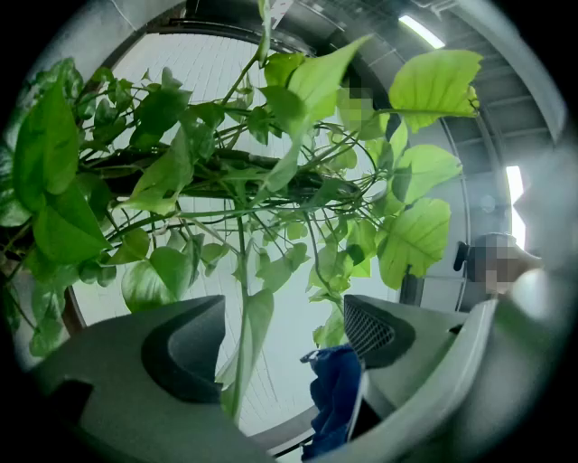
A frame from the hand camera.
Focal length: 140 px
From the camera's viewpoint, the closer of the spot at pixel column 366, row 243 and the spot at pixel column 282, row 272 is the spot at pixel column 282, row 272.
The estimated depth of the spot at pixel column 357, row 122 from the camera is 0.229 meters.
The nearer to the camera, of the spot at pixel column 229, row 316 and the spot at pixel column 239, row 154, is the spot at pixel column 239, row 154.
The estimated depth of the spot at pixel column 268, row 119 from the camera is 0.179 meters.
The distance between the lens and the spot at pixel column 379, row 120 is 0.206 meters.
